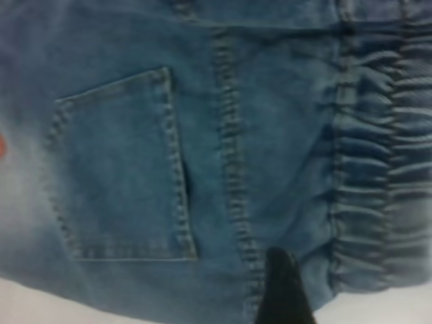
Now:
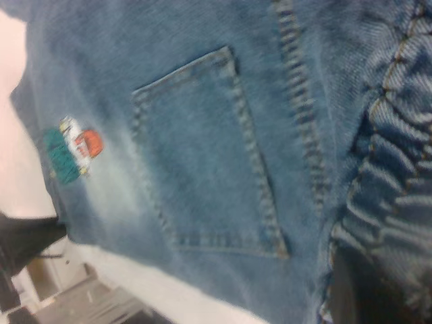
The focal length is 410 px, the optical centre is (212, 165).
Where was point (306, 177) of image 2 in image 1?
[223, 185]
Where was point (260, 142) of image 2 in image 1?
[185, 153]
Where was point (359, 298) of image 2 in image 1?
on the gripper
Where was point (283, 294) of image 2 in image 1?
[192, 291]
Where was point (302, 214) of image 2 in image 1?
[216, 216]
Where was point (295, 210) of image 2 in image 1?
[211, 213]
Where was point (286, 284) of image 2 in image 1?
[195, 281]
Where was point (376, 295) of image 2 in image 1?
on the gripper
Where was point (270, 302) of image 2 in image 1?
[178, 299]
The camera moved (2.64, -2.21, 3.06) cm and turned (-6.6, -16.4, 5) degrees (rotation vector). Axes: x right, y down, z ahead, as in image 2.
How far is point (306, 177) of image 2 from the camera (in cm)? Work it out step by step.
Same point in image 1: (223, 185)
Lens distortion: small
With the camera's turn undone = (223, 185) rotated by (6.6, 16.4, -5) degrees = (344, 131)
Shift in y = 131 - 177 = -46 px
Pixels from centre = 131 - 165 = -34 px
Depth = (focal length * move down - pixels from centre * move ahead) / shift = (410 * (-2.21) - (-34) * 3.06) / (-46) = (-906.1 - (-104.04)) / (-46) = -802.06 / (-46) = 17.4 cm
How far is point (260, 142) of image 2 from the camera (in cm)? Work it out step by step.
Same point in image 1: (185, 153)
Lens distortion: small
With the camera's turn undone = (185, 153) rotated by (6.6, 16.4, -5) degrees = (301, 102)
Shift in x = 301 - 260 = 41 px
Pixels from centre = 301 - 212 = 89 px
Depth = (focal length * move right - pixels from centre * move ahead) / shift = (410 * 2.64 - 89 * 3.06) / 41 = (1082.4 - 272.34) / 41 = 810.06 / 41 = 19.8 cm
